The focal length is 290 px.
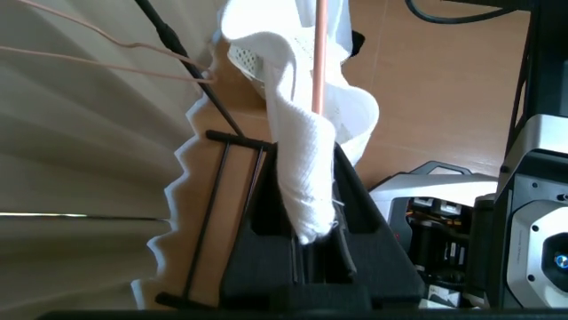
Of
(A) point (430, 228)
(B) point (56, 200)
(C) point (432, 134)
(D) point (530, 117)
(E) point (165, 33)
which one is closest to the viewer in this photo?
(D) point (530, 117)

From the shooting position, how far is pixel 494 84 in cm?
126.8

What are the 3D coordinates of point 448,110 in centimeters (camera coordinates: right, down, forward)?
(75.0, -22.1, 127.2)

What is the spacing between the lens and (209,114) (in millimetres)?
1458

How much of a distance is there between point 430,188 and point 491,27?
0.94 metres

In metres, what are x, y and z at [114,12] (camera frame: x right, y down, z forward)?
(-0.485, -0.435, 0.844)

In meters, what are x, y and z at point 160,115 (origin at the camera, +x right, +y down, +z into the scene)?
(-0.476, -0.180, 1.147)

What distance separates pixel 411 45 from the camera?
53.95 inches

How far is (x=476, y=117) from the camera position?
124.7 cm

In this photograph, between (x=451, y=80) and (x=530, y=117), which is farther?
(x=451, y=80)

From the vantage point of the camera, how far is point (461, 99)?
1.27 meters

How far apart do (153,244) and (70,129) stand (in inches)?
27.98

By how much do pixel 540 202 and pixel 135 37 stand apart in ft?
3.61

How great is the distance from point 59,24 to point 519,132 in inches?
37.56

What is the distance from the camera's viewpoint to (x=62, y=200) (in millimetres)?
796

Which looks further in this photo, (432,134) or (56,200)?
(432,134)

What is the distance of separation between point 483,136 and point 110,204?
149.4 cm

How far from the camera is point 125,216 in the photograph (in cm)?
106.0

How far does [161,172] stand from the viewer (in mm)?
1259

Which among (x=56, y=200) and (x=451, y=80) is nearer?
(x=56, y=200)

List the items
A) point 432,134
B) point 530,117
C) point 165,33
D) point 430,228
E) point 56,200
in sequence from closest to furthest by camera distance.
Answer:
1. point 530,117
2. point 165,33
3. point 56,200
4. point 430,228
5. point 432,134

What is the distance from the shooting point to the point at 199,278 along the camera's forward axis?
4.188 ft

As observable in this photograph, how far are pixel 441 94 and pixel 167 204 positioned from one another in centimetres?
136.0
